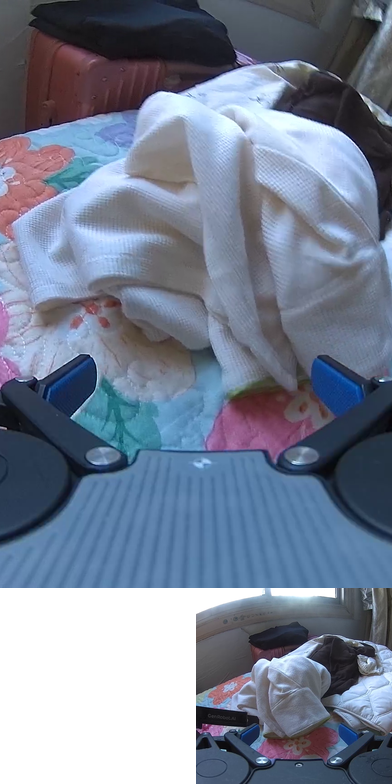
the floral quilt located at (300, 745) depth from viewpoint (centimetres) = 25
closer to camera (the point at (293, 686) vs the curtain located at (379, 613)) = point at (293, 686)
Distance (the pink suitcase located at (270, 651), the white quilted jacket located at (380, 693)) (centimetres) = 50
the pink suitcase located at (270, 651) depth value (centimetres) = 59
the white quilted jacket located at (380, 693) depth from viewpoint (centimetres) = 27
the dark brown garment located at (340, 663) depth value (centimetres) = 41
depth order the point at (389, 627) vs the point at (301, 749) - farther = point at (389, 627)
